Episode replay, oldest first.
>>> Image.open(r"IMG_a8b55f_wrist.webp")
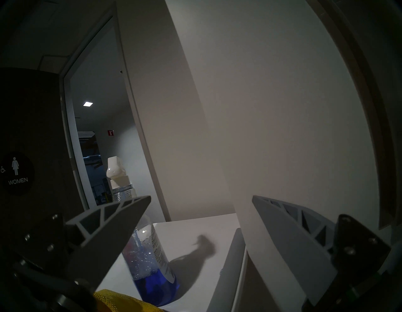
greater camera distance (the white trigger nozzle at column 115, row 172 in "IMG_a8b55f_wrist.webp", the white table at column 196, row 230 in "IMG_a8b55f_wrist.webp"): the white table
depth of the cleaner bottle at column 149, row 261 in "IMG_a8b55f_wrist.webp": 22.8 centimeters
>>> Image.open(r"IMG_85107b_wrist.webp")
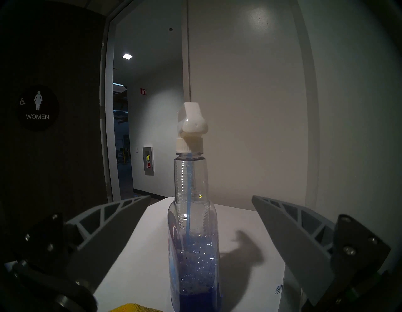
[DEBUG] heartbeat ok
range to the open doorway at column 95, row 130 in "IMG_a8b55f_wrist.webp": 339.1 centimeters
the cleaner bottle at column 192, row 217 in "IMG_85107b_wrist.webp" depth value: 15.2 centimeters
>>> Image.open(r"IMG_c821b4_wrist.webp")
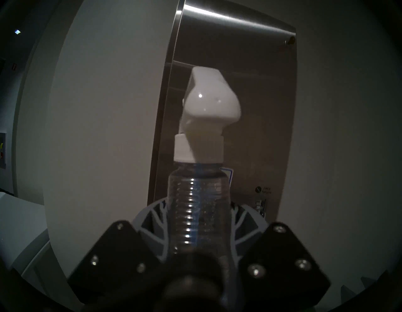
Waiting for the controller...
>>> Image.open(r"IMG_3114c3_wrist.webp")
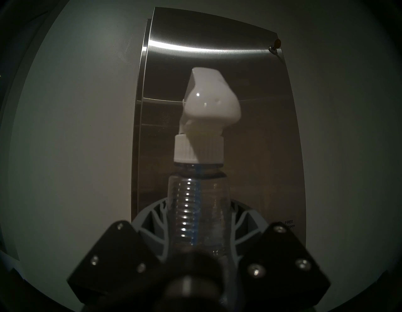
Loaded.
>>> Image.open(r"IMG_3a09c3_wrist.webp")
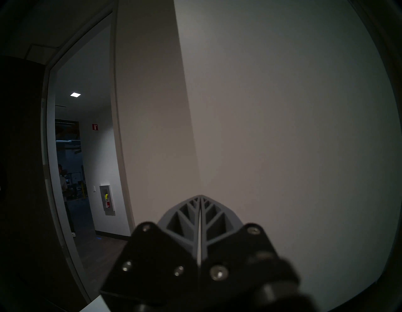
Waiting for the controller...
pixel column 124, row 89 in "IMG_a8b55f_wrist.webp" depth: 231.5 centimeters
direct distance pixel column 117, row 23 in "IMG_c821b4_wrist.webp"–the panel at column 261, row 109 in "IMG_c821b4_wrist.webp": 41.1 centimeters
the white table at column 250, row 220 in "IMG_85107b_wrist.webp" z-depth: 42.3 centimeters
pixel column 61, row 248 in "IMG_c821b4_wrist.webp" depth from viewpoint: 33.1 centimeters
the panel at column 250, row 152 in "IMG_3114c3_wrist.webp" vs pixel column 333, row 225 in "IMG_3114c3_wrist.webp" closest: the panel at column 250, row 152 in "IMG_3114c3_wrist.webp"
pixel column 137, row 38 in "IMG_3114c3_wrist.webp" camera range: 29.2 centimeters
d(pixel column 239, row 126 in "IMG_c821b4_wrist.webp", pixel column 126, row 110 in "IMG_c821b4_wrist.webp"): 25.8 centimeters
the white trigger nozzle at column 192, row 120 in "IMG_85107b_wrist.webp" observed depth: 14.2 centimeters
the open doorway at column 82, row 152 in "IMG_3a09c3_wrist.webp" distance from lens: 308.1 centimeters
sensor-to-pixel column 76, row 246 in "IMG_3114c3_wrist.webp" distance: 19.7 centimeters
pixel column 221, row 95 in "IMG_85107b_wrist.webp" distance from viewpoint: 57.0 centimeters
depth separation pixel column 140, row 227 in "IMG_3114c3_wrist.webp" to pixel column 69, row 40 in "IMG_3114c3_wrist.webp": 18.2 centimeters
